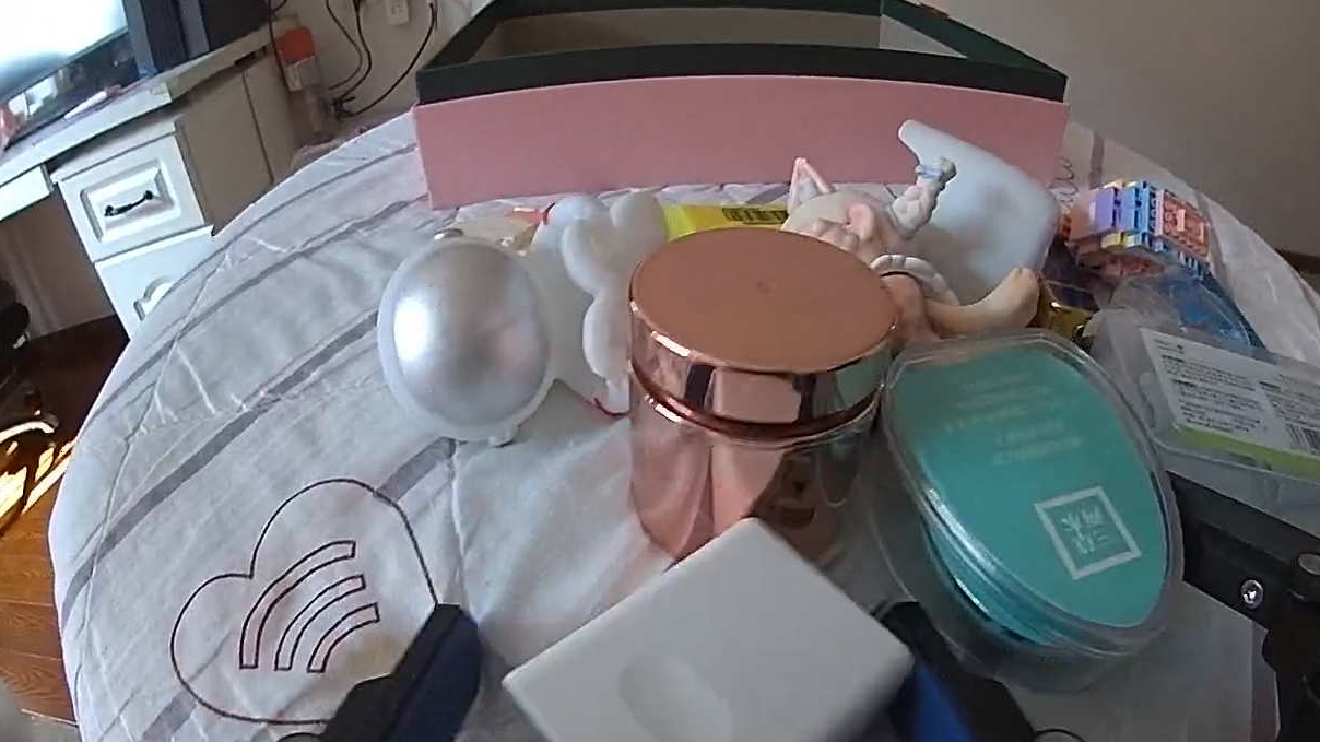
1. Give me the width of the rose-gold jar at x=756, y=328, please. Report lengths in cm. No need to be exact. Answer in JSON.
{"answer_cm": 4}
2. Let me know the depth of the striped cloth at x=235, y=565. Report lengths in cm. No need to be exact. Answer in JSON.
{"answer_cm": 13}
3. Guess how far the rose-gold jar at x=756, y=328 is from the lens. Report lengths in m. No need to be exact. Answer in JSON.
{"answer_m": 0.10}
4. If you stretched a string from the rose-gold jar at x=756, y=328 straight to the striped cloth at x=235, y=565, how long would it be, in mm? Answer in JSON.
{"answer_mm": 122}
